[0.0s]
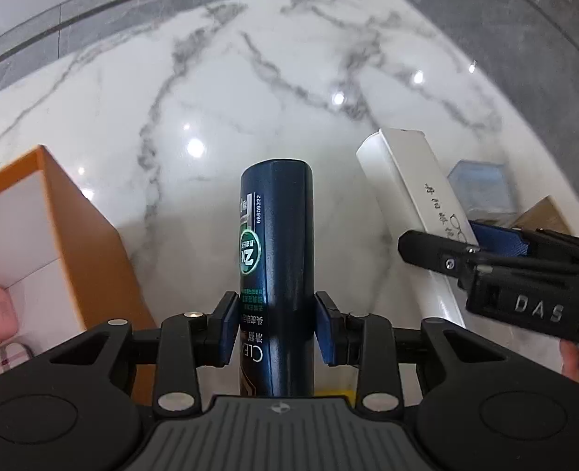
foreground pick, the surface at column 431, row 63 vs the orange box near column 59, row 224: The orange box near column 59, row 224.
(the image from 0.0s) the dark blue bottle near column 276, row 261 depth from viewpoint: 12.9 cm.
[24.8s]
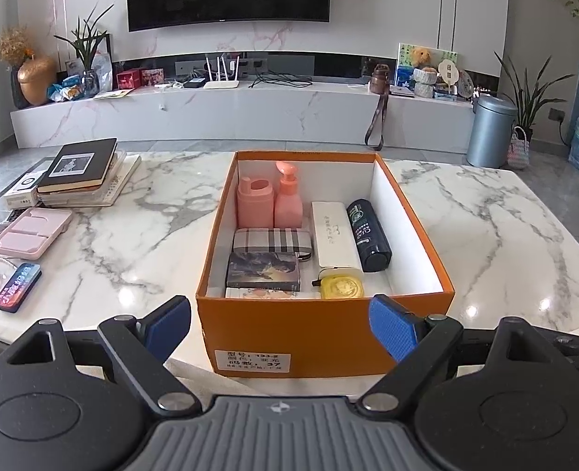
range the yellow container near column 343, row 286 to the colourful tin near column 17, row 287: 43.1 cm.
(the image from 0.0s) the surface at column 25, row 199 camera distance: 15.8 cm.
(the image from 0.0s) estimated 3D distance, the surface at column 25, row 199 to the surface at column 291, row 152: 20.1 cm.
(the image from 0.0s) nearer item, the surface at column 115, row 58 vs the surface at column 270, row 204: The surface at column 270, row 204.
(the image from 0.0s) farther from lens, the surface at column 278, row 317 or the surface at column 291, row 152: The surface at column 291, row 152.
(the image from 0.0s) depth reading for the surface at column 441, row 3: 106.6 cm.
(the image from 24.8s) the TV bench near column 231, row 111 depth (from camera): 177.4 cm.
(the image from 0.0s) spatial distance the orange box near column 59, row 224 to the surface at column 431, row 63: 38.6 cm.
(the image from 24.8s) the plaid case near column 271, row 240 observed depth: 45.7 cm.
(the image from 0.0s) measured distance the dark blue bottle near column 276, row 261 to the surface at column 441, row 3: 145.2 cm.
